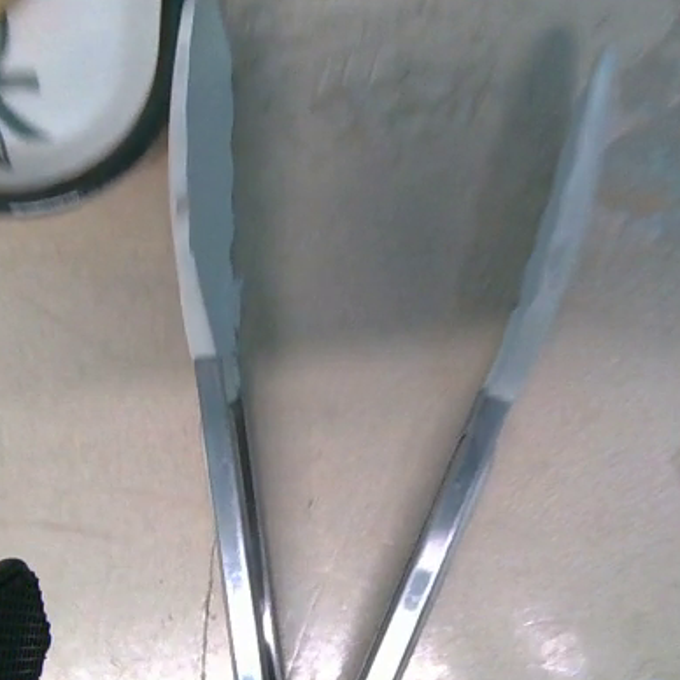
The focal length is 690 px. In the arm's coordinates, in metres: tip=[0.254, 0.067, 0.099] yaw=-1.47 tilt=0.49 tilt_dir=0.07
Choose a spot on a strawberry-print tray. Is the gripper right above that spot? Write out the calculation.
Strawberry-print tray: pixel (18, 116)
Spot straight below the gripper: (368, 480)
Offset right in the image ≈ -0.094 m
Offset up in the image ≈ 0.100 m
Image right, in the arm's axes = (cos(yaw), sin(yaw)) = (cos(-1.47), sin(-1.47)) = (0.101, -0.995)
Image up, in the arm's axes = (-sin(yaw), cos(yaw)) = (0.995, 0.101)
Move = offset right × image right + offset up × image up = -0.094 × (0.101, -0.995) + 0.100 × (0.995, 0.101) = (0.090, 0.104) m
New position = tip + move = (0.254, 0.067) + (0.090, 0.104) = (0.344, 0.171) m
Distance to move = √(0.090² + 0.104²) = 0.138 m
Lined up (within 0.02 m)? 0.138 ≥ 0.02, so no
